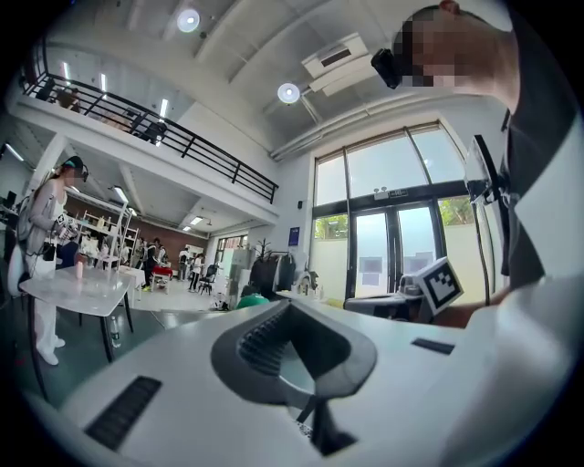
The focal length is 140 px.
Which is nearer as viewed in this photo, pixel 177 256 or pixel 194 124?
pixel 194 124

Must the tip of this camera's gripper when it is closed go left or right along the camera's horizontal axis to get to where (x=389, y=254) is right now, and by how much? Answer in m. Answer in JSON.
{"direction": "right", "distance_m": 1.751}

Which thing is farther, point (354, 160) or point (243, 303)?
point (354, 160)

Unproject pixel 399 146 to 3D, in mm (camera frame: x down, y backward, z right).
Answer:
(-2056, -2401, 2547)

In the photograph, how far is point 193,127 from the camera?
7.924 feet

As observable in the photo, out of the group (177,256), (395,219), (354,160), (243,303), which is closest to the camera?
(243,303)

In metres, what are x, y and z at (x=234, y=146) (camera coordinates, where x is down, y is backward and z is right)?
(-2.442, -3.307, -1.517)

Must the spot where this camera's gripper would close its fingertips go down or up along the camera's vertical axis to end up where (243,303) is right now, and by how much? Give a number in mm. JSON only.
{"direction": "down", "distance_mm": 770}

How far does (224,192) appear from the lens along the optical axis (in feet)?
9.056

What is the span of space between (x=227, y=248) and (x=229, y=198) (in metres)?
3.571

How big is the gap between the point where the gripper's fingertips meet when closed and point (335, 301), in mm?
2854

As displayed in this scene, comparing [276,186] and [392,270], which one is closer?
[392,270]

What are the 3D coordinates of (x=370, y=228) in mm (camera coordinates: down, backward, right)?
(-116, -2487, 1568)

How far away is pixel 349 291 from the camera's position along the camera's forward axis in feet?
7.710

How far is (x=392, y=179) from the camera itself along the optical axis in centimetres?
239.0

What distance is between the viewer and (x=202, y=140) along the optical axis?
248.8 centimetres

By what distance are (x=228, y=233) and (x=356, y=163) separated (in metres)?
5.249

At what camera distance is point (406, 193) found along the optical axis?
6.919 ft

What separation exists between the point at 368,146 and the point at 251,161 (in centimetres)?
324.9

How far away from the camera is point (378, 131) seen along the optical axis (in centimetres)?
267.8

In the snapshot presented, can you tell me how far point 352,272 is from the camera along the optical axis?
2.441 meters

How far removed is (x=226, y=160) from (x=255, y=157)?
1103 millimetres

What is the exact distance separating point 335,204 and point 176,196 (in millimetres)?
4218

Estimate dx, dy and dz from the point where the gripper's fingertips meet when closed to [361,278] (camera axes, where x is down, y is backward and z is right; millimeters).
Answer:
(768, -2218, 1321)

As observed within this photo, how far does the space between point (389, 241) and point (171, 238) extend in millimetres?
8321

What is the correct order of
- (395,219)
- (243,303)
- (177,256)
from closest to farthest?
(243,303) < (395,219) < (177,256)

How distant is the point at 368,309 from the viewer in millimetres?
186
